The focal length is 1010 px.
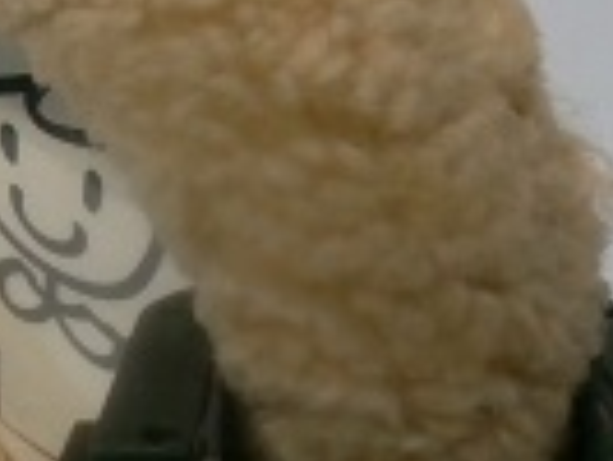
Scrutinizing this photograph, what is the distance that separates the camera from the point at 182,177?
0.073 meters

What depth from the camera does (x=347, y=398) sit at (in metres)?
0.076

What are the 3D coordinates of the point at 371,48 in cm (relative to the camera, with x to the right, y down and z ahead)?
(0.4, -1.2, 7.0)

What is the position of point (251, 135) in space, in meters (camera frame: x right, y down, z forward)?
(-0.004, -0.006, 0.071)

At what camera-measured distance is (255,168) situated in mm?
71

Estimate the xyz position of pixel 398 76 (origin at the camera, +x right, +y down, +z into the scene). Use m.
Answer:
(0.006, -0.010, 0.070)

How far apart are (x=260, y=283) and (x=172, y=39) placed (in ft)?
0.060

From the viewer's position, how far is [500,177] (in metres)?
0.074

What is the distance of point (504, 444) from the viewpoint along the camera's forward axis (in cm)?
8.0

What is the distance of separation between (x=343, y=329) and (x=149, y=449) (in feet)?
0.055

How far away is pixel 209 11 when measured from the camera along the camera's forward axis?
6.9cm

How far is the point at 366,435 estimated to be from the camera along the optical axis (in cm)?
7.6

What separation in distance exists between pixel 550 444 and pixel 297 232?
0.029m

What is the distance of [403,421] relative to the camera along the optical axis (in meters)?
0.076

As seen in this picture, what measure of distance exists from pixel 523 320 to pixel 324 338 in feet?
0.052

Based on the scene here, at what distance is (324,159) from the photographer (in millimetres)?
71
